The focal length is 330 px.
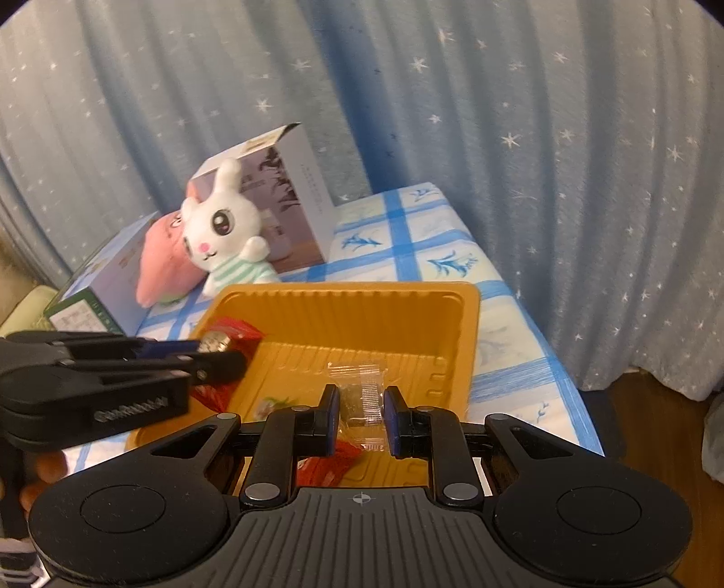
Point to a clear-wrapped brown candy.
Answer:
[360,398]

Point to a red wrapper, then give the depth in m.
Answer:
(326, 466), 0.231 m

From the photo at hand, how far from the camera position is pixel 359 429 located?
0.415 feet

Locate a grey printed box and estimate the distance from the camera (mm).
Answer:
(290, 199), 403 mm

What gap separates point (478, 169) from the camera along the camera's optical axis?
519mm

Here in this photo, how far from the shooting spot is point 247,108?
48.5cm

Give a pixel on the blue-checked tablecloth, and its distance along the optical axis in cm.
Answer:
(407,235), 45.6 cm

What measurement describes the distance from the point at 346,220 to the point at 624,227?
0.570 meters

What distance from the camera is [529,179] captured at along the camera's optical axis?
1.675ft

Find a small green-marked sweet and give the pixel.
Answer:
(267, 403)

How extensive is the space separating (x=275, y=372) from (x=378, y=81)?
1.616 ft

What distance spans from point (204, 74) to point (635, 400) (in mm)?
1476

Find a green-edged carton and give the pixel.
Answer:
(86,308)

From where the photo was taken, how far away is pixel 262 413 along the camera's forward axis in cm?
28.5

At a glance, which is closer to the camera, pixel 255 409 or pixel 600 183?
pixel 255 409

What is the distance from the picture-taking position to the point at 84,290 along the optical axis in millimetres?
411

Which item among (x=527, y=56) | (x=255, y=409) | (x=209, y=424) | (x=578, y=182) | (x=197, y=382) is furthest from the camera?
(x=578, y=182)

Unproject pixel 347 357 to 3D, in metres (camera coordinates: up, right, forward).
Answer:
(-0.042, -0.012, 0.325)

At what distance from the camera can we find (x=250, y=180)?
1.267ft

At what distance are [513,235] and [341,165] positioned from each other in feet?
1.157

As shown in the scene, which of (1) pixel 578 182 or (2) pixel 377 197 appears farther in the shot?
(2) pixel 377 197

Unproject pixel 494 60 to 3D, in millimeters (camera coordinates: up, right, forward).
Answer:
(392, 207, 388)

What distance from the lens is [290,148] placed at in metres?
0.393
